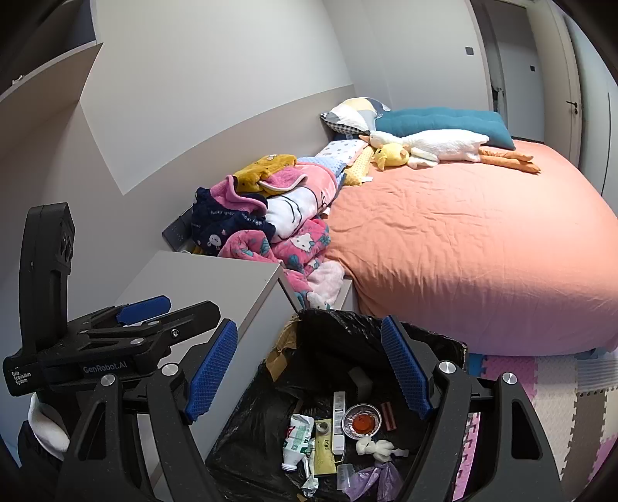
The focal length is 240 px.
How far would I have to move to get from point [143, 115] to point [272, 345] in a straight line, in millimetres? The distance separating point [143, 115] and point [272, 345] is roughly 775 mm.
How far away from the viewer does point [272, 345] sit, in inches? From where the picture was taken, point [272, 345] is about 16 in away.
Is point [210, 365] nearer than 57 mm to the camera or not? No
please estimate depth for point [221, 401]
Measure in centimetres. The depth of point [221, 401] is 30 cm.
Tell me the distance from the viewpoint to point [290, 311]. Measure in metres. Looking through the camera, point [290, 311] is about 0.46 m away.
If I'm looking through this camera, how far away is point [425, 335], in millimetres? In camera coordinates, point [425, 335] has a depth of 318 mm.
